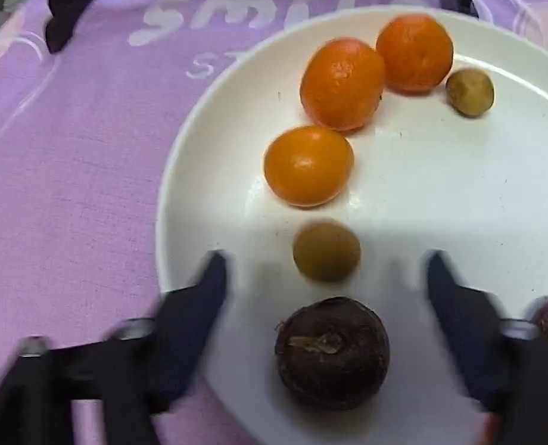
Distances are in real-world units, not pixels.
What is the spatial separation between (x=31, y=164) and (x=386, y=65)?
0.738 ft

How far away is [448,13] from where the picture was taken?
179 mm

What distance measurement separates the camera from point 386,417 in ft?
0.410

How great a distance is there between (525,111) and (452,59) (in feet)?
0.194

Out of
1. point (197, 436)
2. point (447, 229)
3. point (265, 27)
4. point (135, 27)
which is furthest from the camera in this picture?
point (135, 27)

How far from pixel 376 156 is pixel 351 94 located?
37mm

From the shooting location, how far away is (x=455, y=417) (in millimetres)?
121

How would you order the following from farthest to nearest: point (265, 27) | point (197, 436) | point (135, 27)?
point (135, 27) → point (265, 27) → point (197, 436)

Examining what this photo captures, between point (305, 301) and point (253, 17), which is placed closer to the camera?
point (305, 301)

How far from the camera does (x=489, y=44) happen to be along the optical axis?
0.578 ft

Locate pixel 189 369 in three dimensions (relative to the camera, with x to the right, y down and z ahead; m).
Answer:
(-0.019, 0.033, 0.075)

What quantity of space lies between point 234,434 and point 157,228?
90 mm

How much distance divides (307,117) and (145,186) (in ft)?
0.306

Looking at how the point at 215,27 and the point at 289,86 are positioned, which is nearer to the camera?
the point at 289,86

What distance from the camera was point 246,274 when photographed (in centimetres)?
15.6

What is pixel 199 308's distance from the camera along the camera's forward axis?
9.4 centimetres

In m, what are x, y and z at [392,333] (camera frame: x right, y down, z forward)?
(0.047, 0.047, 0.141)

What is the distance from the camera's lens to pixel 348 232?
0.140 meters

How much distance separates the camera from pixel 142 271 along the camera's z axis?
0.549ft

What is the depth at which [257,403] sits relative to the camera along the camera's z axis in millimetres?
118

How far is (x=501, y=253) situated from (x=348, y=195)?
3.16 inches

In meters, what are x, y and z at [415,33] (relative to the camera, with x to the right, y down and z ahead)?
(0.072, -0.097, 0.160)

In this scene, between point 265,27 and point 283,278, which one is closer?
point 283,278
